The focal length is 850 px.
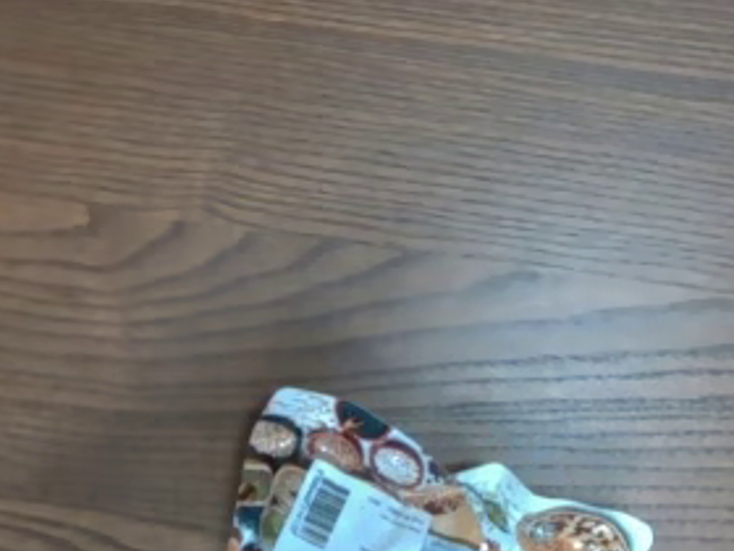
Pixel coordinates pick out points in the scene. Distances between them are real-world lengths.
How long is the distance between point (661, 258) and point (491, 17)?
12.5cm

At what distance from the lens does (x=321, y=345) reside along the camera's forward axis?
0.348m

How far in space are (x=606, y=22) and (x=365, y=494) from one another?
22.1 cm

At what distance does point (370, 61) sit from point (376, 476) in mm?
172

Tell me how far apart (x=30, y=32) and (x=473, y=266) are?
0.693 ft

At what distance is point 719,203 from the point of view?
349 millimetres

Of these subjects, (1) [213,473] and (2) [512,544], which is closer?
(2) [512,544]

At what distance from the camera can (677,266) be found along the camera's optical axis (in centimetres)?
34.6

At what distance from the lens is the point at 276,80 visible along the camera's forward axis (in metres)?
0.365

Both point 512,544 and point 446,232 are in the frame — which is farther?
point 446,232

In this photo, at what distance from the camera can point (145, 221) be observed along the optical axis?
1.176 feet

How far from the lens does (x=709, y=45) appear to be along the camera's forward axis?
1.180 ft

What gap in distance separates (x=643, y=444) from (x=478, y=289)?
92mm

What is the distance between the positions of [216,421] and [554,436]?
13.7cm

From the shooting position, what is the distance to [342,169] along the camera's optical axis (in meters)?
0.358

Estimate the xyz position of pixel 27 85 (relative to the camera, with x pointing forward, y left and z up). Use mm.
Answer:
(369, 142, 79)

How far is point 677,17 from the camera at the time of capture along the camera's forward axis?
36.2cm

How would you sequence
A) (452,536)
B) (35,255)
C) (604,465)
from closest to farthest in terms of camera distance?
(452,536) < (604,465) < (35,255)

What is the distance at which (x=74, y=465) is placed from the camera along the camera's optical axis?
345 mm

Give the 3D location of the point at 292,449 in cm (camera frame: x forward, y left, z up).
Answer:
(31.1, 2.7, -6.4)

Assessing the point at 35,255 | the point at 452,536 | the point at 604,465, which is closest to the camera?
the point at 452,536

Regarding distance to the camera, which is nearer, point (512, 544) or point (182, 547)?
point (512, 544)

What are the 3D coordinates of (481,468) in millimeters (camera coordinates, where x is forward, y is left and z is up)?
(315, -43, -73)
